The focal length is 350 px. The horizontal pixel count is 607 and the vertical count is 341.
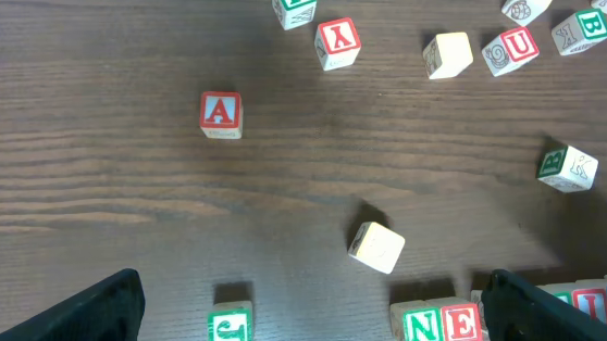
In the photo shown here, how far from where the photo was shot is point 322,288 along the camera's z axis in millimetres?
290

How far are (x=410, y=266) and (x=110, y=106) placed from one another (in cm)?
28.9

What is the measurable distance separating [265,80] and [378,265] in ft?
0.605

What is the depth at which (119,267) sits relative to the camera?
0.914ft

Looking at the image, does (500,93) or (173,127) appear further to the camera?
(500,93)

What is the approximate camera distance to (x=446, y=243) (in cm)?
30.6

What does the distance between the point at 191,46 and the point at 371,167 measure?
19.4 centimetres

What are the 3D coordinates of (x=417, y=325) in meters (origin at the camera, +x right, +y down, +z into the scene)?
(0.085, 0.116, 0.262)

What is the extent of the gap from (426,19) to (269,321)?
316mm

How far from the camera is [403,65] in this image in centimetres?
33.3

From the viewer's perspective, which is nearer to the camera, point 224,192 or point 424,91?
point 224,192

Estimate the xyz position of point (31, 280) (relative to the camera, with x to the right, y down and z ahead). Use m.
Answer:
(-0.207, 0.084, 0.271)

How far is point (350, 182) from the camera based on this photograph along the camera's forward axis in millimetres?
308

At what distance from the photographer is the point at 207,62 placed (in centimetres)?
31.6

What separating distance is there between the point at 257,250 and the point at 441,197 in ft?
0.549

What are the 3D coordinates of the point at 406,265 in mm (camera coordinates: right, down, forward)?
(88, 81, 300)

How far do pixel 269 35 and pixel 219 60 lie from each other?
5.2 centimetres

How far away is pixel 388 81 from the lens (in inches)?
12.94

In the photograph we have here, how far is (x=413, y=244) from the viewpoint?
0.303 metres

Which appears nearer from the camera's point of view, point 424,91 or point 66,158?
point 66,158

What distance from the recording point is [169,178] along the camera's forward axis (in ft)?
0.966
